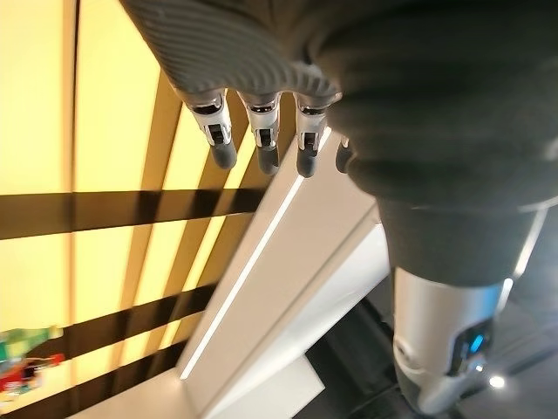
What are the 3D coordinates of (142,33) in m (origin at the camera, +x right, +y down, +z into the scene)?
(-0.037, -0.051, 0.072)

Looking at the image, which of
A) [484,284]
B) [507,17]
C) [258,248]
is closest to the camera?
[507,17]

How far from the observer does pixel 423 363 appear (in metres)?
0.078

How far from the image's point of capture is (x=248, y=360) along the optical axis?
3.366 feet

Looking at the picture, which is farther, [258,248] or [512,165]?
[258,248]

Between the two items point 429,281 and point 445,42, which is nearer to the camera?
point 445,42

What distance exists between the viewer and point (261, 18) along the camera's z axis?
61mm

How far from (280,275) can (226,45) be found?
84.6 centimetres

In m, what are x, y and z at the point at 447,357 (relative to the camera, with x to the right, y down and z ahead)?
(0.044, 0.036, 0.073)

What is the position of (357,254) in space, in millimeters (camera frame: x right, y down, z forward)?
(209, 83, 770)

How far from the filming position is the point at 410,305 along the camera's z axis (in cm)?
7.2

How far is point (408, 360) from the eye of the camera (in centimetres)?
8.1

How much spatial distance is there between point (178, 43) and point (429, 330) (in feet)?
0.331

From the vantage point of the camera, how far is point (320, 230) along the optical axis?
78.0 centimetres

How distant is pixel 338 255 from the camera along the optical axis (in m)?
0.747

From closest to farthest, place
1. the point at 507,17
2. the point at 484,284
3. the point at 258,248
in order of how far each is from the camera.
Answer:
the point at 507,17, the point at 484,284, the point at 258,248

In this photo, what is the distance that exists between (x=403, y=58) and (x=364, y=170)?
0.024 meters

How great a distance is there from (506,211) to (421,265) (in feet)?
0.068

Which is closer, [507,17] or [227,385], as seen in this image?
[507,17]

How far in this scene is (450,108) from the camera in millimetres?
47

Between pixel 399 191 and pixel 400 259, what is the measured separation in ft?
0.064

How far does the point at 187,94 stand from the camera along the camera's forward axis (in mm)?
96

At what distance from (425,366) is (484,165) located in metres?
0.059
